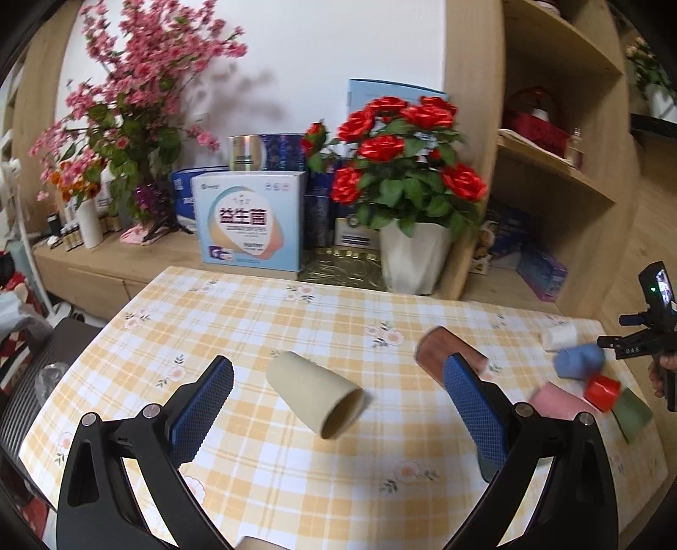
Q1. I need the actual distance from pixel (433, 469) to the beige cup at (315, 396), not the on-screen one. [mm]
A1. Roughly 165 millimeters

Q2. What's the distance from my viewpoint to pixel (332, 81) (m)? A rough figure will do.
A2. Roughly 0.62 meters

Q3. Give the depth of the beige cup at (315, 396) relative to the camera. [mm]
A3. Roughly 244 millimeters

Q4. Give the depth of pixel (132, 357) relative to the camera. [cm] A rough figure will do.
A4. Roughly 31 centimeters

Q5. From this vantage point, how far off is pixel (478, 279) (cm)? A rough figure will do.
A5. Roughly 68 centimeters

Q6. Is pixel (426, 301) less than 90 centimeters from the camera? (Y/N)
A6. Y

